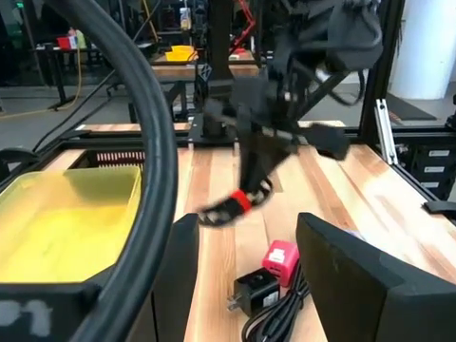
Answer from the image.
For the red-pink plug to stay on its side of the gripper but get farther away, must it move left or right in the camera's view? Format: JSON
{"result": "right"}
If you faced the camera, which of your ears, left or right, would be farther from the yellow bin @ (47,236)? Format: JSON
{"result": "left"}
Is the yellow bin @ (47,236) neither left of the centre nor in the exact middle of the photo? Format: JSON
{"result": "no"}
